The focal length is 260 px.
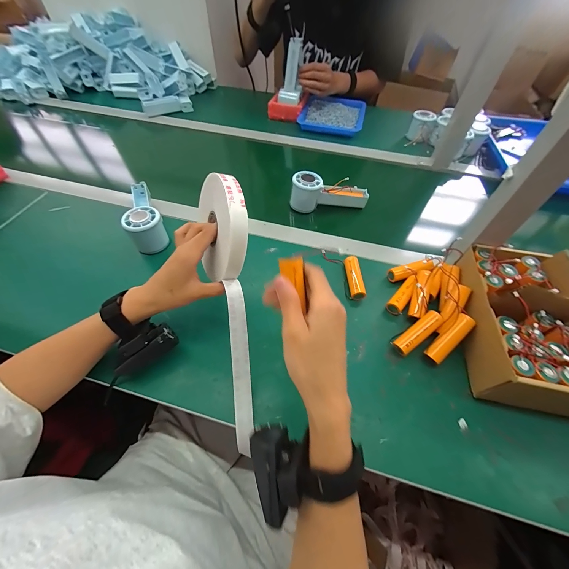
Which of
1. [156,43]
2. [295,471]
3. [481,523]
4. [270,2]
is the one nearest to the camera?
[295,471]

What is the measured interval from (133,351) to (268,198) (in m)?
0.949

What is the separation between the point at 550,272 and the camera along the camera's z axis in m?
0.335

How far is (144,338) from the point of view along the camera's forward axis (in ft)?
0.965

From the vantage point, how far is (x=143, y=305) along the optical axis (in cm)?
29.5

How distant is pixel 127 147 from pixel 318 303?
1199 mm

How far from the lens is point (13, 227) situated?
0.479 m

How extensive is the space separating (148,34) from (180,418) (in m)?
1.111

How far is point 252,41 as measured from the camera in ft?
2.501

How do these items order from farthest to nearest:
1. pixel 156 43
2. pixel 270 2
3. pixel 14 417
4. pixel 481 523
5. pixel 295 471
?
pixel 156 43, pixel 270 2, pixel 481 523, pixel 14 417, pixel 295 471

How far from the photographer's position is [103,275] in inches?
21.16

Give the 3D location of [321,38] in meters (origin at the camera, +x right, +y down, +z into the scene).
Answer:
(0.118, -0.791, 0.833)

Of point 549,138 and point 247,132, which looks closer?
point 549,138

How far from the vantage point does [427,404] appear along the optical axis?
314 millimetres

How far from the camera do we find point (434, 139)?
681 millimetres

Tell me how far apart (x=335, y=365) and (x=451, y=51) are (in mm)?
2371

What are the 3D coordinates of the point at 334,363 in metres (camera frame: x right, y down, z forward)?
(0.038, 0.060, 0.197)

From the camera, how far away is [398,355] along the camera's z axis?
0.346m

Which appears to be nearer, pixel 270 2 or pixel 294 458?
pixel 294 458

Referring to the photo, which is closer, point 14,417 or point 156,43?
point 14,417

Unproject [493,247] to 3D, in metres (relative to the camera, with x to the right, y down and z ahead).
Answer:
(0.293, -0.052, 0.362)

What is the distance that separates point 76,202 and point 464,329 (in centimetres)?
70.6

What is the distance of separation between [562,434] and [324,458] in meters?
0.305
